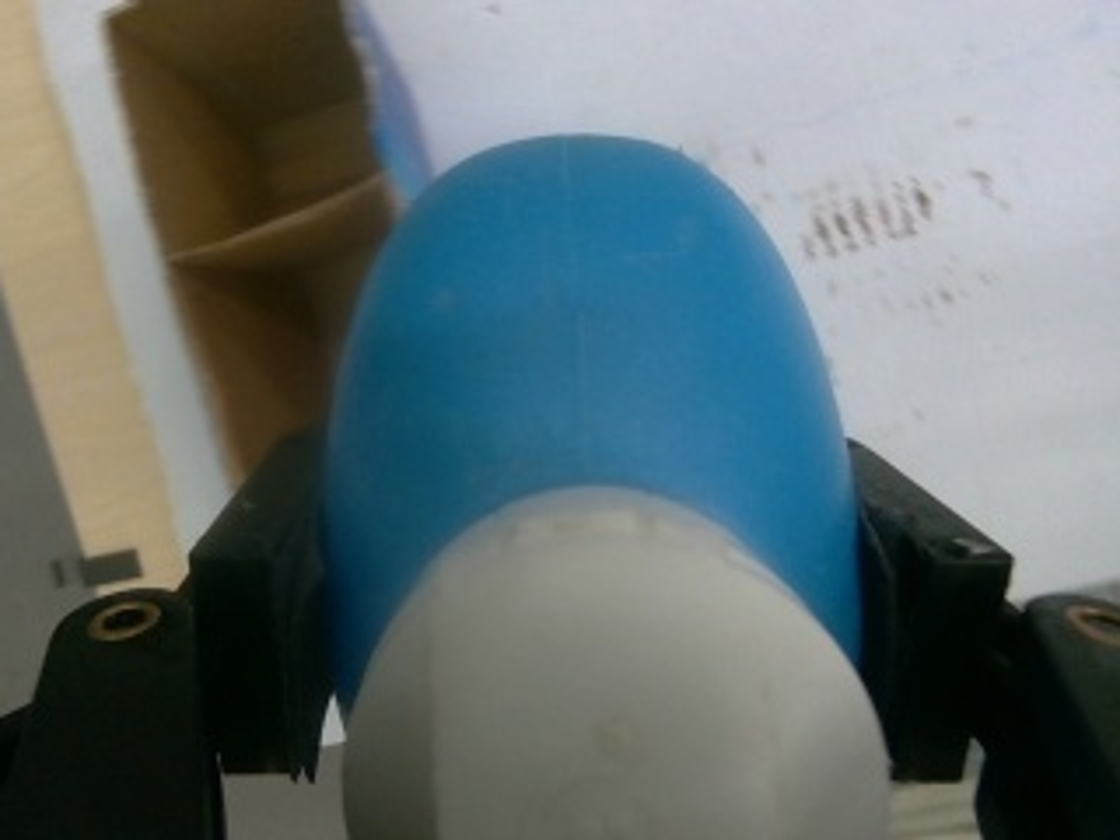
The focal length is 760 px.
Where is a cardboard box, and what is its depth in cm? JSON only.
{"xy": [236, 68], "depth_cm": 37.1}
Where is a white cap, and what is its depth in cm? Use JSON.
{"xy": [614, 691], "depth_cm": 5.4}
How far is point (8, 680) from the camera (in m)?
1.181
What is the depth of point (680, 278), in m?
0.081
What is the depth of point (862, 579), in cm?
8.2
